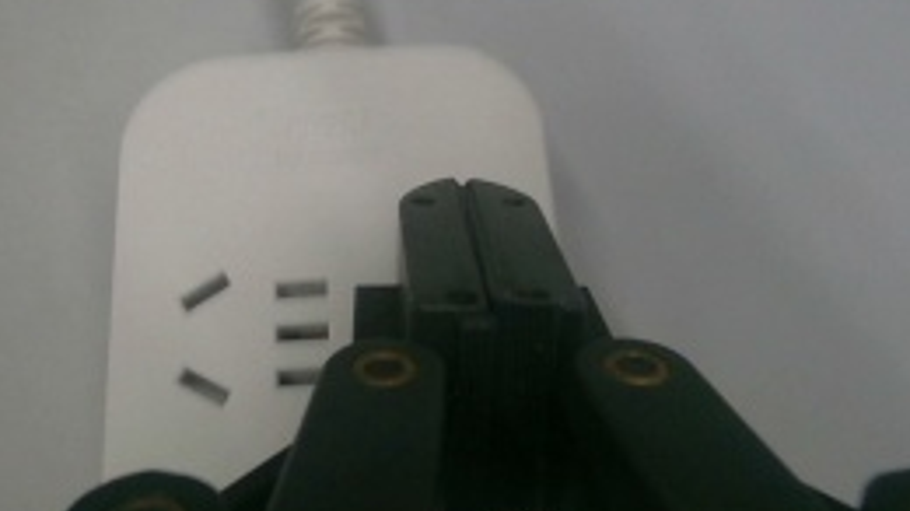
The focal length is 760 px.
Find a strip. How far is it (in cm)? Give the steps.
Pixel: (320, 162)
Edge pixels: (108, 356), (482, 55)
Size in the image = √((482 - 108)² + (356 - 55)²) = 480 px
Actual size ≈ 7.5 cm
Depth = focal length × actual size / size in the image = 760 × 7.5 / 480 = 11.9 cm
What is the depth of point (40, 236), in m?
0.148
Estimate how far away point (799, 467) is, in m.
0.135
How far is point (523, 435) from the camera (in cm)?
7.5
